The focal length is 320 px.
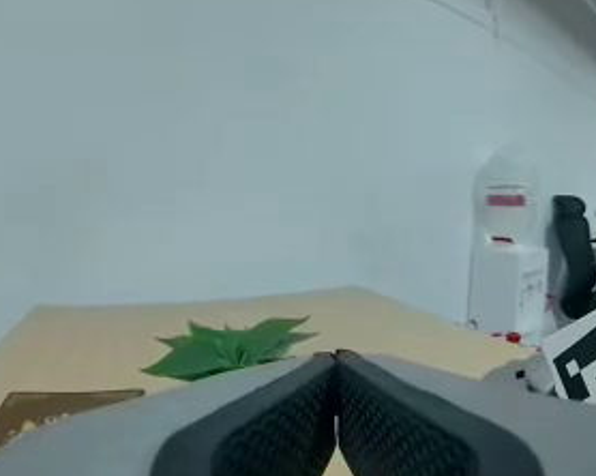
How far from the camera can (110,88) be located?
33.55 inches

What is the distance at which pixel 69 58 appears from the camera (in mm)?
790

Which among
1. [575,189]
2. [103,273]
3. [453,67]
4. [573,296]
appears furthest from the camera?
[575,189]

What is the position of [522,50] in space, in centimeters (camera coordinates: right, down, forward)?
(144.6, -117.9, 159.2)

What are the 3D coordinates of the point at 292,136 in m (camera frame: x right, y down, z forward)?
(-0.021, -0.354, 1.089)

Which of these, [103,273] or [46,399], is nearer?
[46,399]

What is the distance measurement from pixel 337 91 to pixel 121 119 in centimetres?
76.5

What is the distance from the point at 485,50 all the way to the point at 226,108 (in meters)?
1.500

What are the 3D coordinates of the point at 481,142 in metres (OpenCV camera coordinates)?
(0.948, -0.477, 1.474)

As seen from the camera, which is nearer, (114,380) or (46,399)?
(46,399)

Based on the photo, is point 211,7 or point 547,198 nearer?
point 211,7

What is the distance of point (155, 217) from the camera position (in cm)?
95.1

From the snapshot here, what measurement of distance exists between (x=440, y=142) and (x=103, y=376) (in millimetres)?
1467

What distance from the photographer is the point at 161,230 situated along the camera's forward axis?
96.1 centimetres

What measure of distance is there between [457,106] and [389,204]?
660mm

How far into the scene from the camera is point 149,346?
0.639 m

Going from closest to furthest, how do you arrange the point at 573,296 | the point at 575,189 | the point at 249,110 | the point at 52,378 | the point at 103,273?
the point at 52,378
the point at 103,273
the point at 249,110
the point at 573,296
the point at 575,189

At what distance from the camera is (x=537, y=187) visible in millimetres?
1315

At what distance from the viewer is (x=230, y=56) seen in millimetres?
975

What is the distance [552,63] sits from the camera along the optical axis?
1753mm

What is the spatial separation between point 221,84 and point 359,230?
0.725 metres

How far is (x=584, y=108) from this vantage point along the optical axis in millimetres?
1986

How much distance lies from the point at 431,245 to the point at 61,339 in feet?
4.461
